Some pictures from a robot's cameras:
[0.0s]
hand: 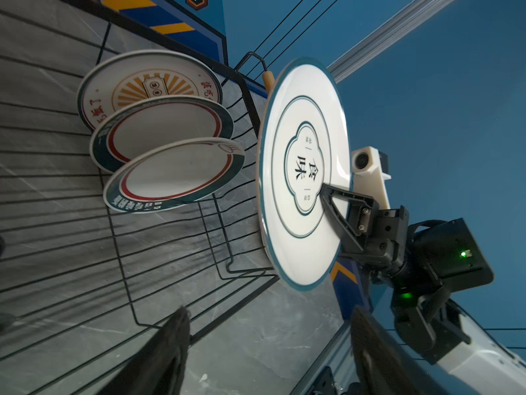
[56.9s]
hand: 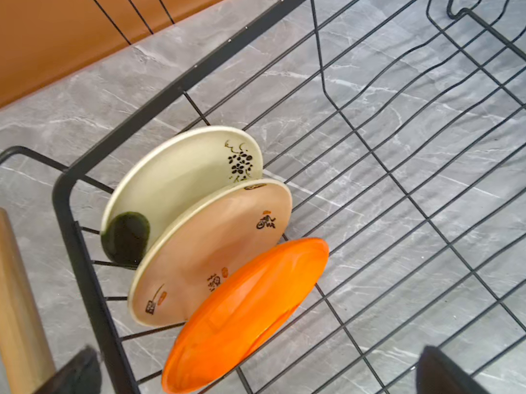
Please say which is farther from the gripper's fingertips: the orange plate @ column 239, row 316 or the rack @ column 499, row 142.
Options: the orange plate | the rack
the rack

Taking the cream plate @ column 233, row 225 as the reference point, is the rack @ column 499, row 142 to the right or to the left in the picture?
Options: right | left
right

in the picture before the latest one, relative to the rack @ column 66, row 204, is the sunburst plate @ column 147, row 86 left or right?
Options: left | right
right

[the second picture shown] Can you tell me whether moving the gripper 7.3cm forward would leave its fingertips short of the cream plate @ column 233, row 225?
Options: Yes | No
Yes

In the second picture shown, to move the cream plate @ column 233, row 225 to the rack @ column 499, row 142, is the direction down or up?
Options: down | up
up

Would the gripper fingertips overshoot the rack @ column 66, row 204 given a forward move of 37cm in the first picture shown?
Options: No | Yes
Yes

